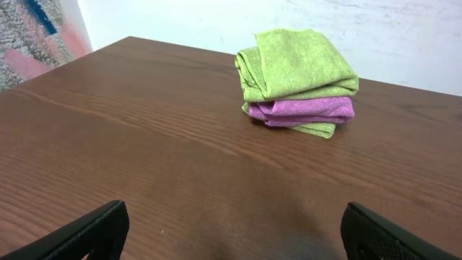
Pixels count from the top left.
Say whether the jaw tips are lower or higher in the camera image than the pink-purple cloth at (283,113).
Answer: The jaw tips are lower in the camera image.
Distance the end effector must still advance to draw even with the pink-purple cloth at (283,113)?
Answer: The fingertips would draw even with the pink-purple cloth at (283,113) after a forward move of 23.1 centimetres.
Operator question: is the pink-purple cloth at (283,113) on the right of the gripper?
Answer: yes
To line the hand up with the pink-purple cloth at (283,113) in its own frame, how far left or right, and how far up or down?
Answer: To center the pink-purple cloth at (283,113) on the tool axis, the gripper moves 7.0 centimetres to the right and 4.9 centimetres down.
